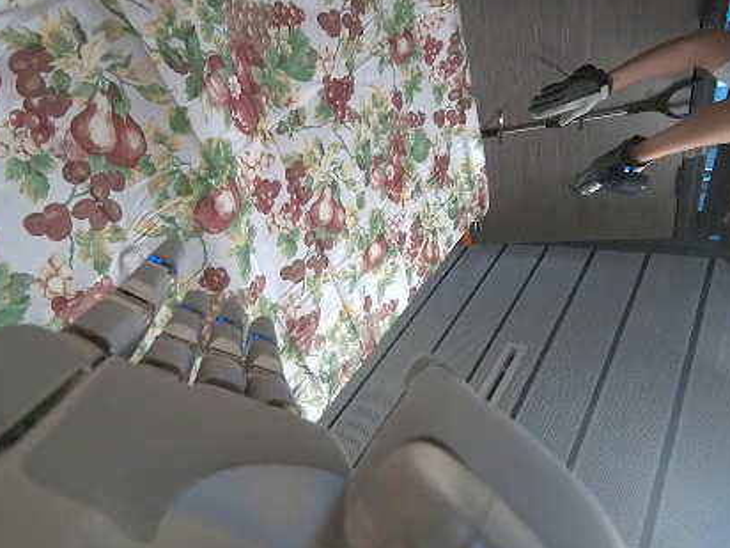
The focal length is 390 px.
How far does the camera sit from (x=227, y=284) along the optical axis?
59.4cm

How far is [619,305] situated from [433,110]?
134.2 cm

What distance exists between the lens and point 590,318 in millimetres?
1900

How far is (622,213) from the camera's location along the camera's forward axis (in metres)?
2.13

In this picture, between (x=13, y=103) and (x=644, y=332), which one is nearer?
(x=13, y=103)

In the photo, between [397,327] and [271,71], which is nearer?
[271,71]

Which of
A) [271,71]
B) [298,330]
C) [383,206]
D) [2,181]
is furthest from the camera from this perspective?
[383,206]

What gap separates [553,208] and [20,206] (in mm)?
2253

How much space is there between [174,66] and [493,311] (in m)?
1.80

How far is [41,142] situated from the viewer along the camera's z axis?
399mm

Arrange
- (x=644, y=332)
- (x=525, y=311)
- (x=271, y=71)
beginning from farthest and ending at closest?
(x=525, y=311), (x=644, y=332), (x=271, y=71)

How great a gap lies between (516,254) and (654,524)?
4.248 feet

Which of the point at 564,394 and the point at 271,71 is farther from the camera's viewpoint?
the point at 564,394

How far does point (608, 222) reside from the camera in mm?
2174

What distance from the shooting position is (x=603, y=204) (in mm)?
2127

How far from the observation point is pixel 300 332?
759 millimetres

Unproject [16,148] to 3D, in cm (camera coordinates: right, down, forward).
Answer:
(-39.4, -13.4, 37.7)

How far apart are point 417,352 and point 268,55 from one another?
4.848 ft

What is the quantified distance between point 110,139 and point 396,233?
64.9 cm

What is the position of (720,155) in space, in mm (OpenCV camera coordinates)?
(1379, -435, 1952)

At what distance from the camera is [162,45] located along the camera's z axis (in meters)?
0.48

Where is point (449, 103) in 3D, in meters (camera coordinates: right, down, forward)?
(0.198, -0.398, 1.084)

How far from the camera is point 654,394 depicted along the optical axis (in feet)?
5.20
